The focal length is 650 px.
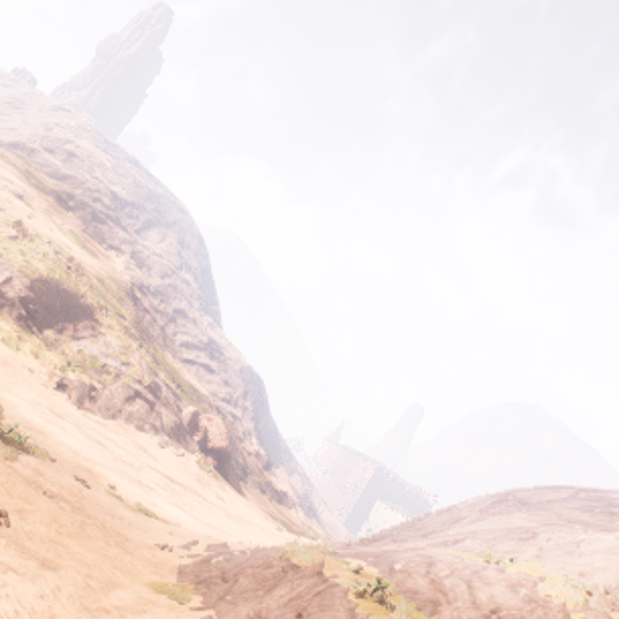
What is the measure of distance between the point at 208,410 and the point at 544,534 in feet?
111

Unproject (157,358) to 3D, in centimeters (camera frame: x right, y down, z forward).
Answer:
(-1154, 350, 4875)

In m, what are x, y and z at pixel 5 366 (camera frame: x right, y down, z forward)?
(-12.56, 2.26, 26.50)

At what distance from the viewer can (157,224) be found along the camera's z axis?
74940 mm

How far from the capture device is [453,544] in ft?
71.6

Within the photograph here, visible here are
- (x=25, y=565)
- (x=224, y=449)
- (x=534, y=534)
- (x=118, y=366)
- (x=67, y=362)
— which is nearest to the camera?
(x=25, y=565)

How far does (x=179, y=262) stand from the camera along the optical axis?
73.8 meters

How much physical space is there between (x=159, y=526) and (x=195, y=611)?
6964 mm

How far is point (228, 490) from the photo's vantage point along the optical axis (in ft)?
143

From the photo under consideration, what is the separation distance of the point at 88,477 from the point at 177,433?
21090mm

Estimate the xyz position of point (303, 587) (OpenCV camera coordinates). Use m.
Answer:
(-0.17, 5.69, 14.01)

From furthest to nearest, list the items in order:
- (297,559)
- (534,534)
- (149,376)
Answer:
(149,376), (534,534), (297,559)

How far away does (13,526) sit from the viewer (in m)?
12.1

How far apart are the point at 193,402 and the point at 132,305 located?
1086cm

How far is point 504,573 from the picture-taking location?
53.0ft

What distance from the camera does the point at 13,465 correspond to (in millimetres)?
15799

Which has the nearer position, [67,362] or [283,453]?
[67,362]

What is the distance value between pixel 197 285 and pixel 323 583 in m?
65.3

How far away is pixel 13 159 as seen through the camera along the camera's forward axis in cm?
5580

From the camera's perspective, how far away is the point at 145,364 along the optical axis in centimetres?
4168

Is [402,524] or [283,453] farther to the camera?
[283,453]

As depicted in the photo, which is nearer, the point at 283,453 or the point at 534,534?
the point at 534,534

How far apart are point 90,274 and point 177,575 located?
33509 millimetres
